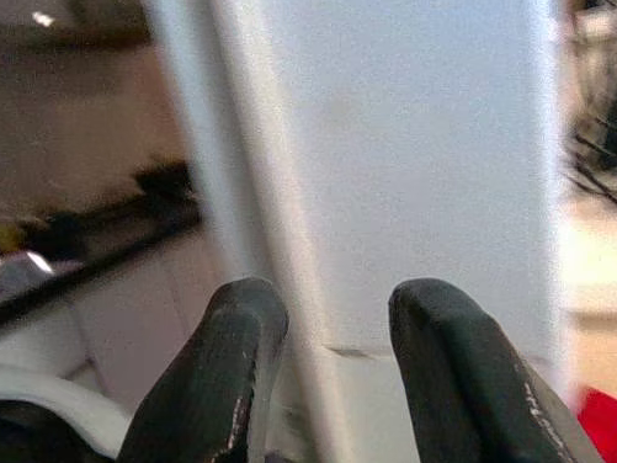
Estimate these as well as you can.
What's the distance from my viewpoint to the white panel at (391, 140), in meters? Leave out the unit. 0.255
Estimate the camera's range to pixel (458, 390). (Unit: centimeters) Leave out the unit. 6.6
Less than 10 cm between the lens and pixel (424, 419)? yes
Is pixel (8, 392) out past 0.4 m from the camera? no
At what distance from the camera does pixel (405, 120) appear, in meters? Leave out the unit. 0.249
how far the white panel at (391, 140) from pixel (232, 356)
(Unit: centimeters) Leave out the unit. 20.4
